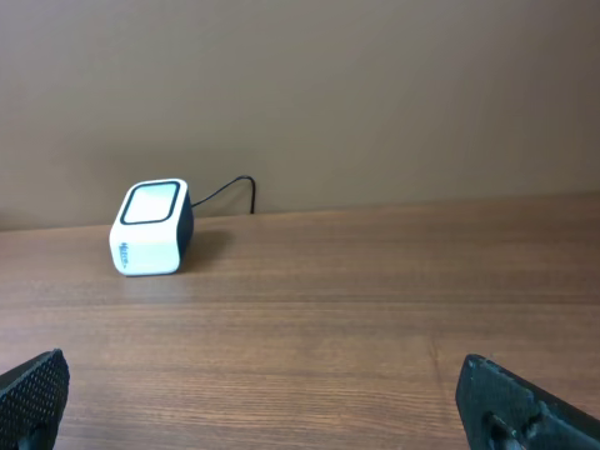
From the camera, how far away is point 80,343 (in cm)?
39.5

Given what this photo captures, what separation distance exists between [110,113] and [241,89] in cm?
20.7

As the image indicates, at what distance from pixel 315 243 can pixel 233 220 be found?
6.26 inches

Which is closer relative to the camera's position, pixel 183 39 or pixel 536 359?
pixel 536 359

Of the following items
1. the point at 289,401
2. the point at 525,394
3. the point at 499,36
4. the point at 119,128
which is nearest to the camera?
the point at 525,394

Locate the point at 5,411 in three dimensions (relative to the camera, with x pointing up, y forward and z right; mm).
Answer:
(-34, 68, -53)

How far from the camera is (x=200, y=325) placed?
0.404 metres

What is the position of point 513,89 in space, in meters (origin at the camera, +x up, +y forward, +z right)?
(0.176, 0.547, 0.274)

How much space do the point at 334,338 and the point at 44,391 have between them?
313 millimetres

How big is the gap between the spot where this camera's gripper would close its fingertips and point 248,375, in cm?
26.5

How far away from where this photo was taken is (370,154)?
0.597m

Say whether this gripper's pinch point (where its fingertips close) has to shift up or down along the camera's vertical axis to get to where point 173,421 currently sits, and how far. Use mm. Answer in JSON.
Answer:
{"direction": "down", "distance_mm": 116}

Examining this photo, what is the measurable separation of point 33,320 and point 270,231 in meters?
0.317

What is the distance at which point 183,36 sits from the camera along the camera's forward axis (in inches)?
21.04

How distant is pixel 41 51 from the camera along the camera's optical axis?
0.552 metres

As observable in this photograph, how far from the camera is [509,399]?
0.079 metres

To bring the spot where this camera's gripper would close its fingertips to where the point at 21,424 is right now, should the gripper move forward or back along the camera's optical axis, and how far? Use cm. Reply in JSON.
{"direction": "back", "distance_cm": 2.1}

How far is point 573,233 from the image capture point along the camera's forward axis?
0.504 m

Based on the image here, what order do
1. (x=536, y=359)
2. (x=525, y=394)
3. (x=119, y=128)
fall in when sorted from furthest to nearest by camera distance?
(x=119, y=128)
(x=536, y=359)
(x=525, y=394)

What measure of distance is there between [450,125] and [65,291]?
55.3cm

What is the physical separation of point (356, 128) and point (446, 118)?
120mm

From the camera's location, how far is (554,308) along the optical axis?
0.388 metres

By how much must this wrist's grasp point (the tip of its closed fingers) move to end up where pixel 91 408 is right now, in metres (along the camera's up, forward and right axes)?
(-0.117, 0.224, -0.162)

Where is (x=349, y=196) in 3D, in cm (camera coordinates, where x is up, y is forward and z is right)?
(4.3, 62.9, 7.4)

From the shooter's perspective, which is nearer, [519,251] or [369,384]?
[369,384]

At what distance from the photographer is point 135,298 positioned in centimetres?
45.9

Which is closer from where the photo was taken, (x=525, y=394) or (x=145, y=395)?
(x=525, y=394)
